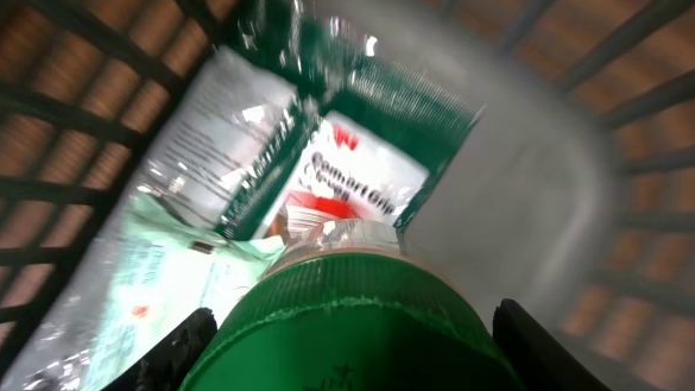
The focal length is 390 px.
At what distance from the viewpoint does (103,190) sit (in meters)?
0.203

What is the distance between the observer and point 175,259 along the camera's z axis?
178mm

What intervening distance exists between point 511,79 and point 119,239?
0.224 metres

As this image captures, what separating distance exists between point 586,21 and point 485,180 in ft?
0.277

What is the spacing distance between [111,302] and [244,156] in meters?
0.092

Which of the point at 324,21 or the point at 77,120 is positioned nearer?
the point at 77,120

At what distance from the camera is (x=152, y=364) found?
67 mm

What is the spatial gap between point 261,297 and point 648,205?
179mm

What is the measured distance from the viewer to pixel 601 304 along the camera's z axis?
16.8 centimetres

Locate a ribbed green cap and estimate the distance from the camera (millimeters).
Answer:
(351, 316), 64 millimeters

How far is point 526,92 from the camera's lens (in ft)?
0.641

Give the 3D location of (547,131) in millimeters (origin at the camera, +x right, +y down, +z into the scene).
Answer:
(104, -33, 197)

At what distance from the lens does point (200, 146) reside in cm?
20.3

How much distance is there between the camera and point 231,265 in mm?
176

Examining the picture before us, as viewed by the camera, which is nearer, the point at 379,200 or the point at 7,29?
the point at 7,29

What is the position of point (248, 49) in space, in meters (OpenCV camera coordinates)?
(-0.053, -0.079, 0.208)

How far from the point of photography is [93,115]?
17.5cm

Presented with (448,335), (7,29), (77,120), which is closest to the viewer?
(448,335)
